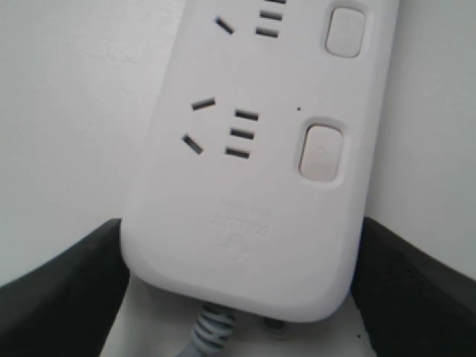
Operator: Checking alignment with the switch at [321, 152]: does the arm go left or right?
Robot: right
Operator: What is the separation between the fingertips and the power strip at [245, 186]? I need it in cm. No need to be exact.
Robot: around 3 cm
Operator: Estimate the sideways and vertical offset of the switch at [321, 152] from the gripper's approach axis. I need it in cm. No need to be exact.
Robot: right by 2 cm, up by 4 cm
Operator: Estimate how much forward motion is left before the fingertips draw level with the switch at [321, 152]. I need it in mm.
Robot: around 5 mm
